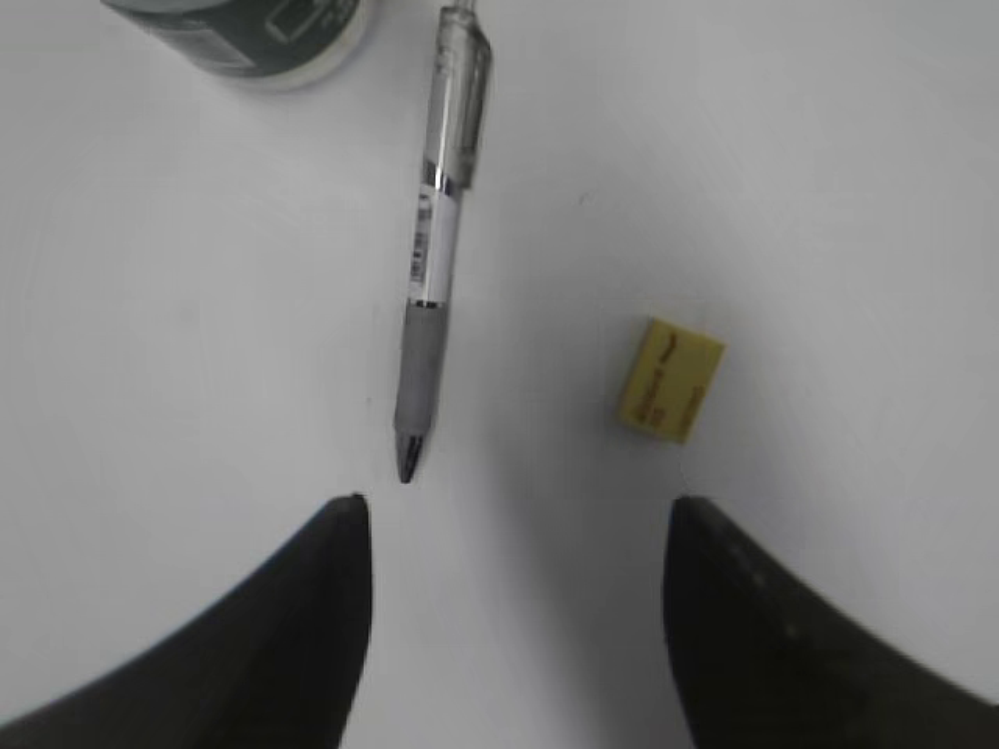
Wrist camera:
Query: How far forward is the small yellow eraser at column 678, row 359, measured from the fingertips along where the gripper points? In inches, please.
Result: About 4.0 inches
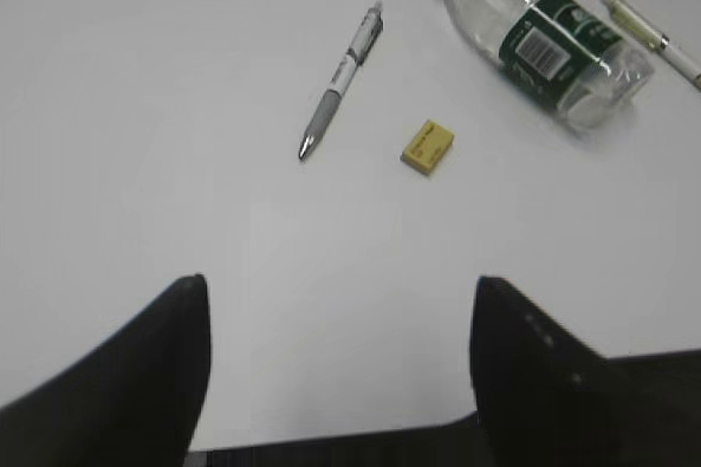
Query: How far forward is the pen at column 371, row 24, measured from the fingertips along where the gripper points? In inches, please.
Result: About 13.0 inches
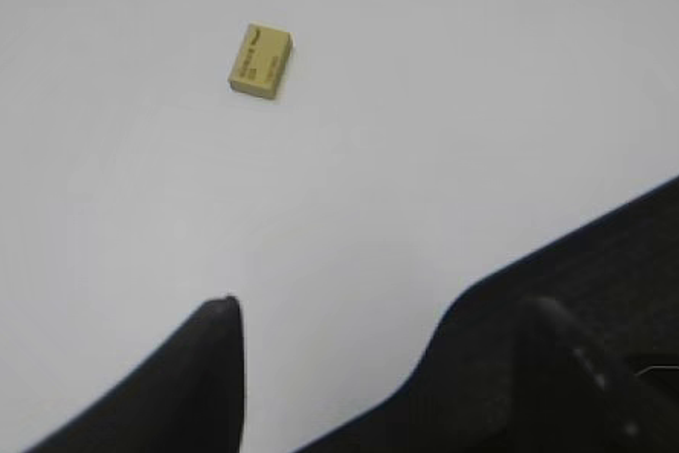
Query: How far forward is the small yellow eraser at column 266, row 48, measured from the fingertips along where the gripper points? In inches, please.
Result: About 9.7 inches
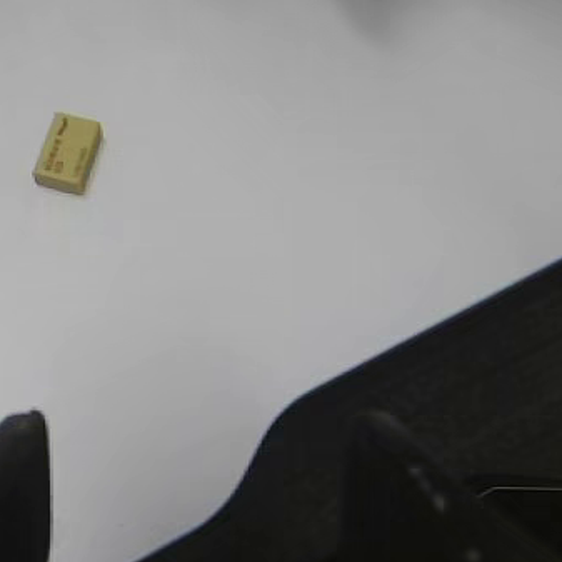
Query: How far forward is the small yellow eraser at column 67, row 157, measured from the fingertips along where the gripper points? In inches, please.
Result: About 9.5 inches
